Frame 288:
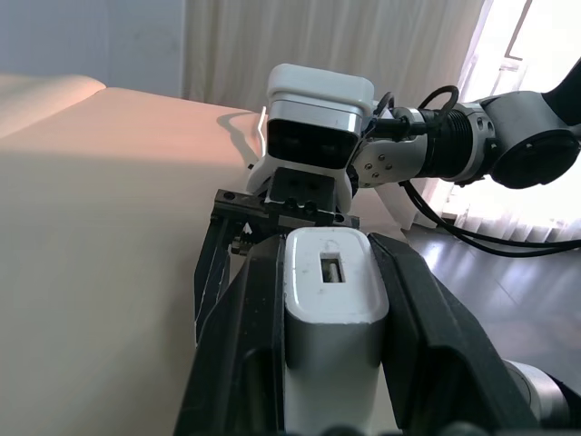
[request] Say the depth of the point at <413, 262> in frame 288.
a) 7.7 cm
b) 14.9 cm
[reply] a
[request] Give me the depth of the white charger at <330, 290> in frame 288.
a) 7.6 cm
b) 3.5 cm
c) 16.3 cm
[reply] a
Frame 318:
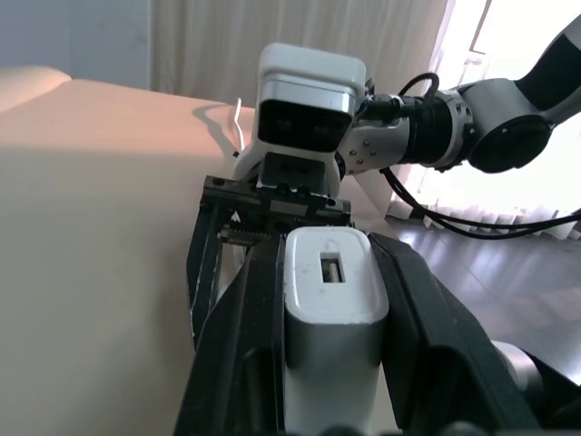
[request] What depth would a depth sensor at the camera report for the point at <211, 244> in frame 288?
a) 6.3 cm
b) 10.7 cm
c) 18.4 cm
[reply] c
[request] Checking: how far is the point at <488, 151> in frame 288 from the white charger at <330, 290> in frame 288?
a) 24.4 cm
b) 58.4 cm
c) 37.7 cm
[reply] a
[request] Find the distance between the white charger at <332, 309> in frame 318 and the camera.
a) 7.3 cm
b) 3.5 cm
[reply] a
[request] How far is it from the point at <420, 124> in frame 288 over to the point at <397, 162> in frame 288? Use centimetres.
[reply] 3.3 cm
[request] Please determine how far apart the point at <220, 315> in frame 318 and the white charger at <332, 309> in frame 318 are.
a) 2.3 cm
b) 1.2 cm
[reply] a
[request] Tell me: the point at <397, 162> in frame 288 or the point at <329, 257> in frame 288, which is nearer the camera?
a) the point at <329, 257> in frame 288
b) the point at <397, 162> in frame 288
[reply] a
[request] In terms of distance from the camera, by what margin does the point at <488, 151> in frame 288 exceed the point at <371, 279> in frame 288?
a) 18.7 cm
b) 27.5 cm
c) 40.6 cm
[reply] a
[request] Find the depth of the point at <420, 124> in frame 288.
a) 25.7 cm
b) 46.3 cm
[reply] a
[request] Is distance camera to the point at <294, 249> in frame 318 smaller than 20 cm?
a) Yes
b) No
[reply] a
